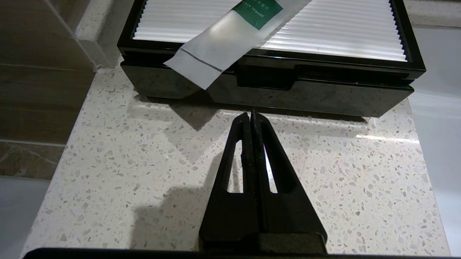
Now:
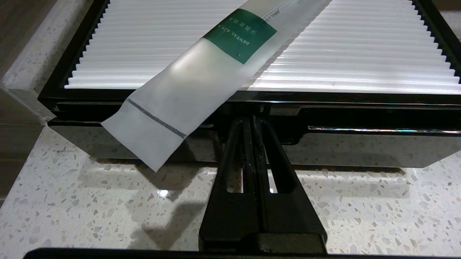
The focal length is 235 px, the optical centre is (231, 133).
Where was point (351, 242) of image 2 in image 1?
[322, 164]
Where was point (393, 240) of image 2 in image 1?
[351, 165]
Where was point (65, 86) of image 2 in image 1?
[133, 38]
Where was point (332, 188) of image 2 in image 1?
[314, 129]
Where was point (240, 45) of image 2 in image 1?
[257, 16]
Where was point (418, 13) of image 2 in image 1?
[389, 2]
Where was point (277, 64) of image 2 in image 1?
[281, 32]
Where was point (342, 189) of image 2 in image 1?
[320, 130]
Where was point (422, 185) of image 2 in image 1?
[378, 131]
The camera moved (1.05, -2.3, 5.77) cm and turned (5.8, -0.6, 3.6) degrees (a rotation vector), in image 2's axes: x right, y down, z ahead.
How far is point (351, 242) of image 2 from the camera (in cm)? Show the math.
Same point in image 1: (322, 164)
Lens distortion: small
Without the rotation = (322, 164) rotated by (-5.8, 0.6, -3.6) degrees = (329, 183)
Parallax in y = 183 - 242 = -59 px
Pixels from centre = 183 - 133 = 50 px
Depth = (focal length * move down - pixels from centre * move ahead) / parallax = (235 * (-2.3) - 50 * 5.77) / (-59) = (-540.5 - 288.5) / (-59) = -829 / (-59) = 14.1 cm
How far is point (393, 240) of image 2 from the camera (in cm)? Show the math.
Same point in image 1: (351, 165)
Lens distortion: small
Without the rotation = (351, 165) rotated by (-5.8, 0.6, -3.6) degrees = (359, 182)
Parallax in y = 182 - 240 = -58 px
Pixels from centre = 182 - 133 = 49 px
Depth = (focal length * move down - pixels from centre * move ahead) / parallax = (235 * (-2.3) - 49 * 5.77) / (-58) = (-540.5 - 282.73) / (-58) = -823.23 / (-58) = 14.2 cm
